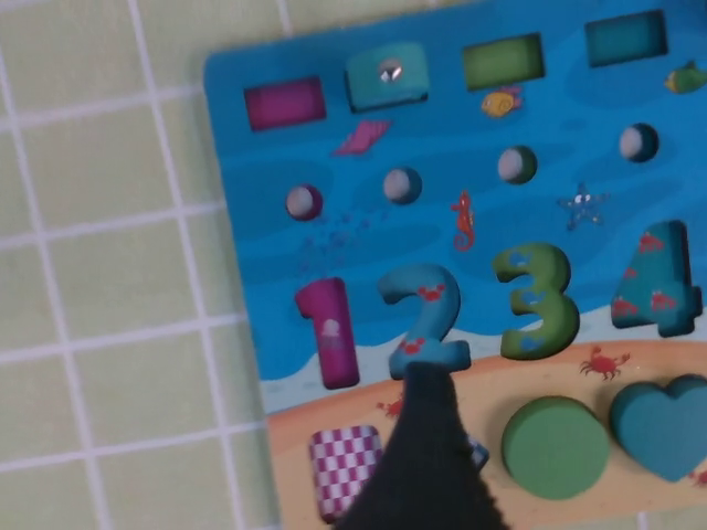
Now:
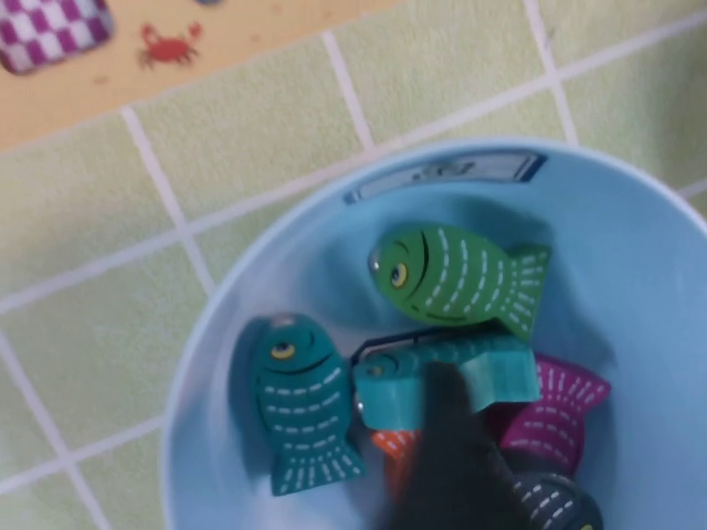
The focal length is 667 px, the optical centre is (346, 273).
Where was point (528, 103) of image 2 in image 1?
out of view
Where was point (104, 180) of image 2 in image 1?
out of view
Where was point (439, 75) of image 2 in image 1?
out of view
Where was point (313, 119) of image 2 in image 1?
out of view
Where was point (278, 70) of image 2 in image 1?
out of view
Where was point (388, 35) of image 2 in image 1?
out of view
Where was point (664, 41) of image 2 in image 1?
out of view
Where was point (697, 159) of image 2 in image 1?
out of view
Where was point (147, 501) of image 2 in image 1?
out of view
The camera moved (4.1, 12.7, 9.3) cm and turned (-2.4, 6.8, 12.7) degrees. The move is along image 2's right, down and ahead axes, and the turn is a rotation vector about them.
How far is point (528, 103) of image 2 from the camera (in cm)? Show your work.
Same point in image 1: out of view, so can't triangulate
Depth by eye ~ 15.4 cm
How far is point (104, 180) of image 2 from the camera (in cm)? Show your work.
Same point in image 1: out of view, so can't triangulate
Depth by eye ~ 14.5 cm
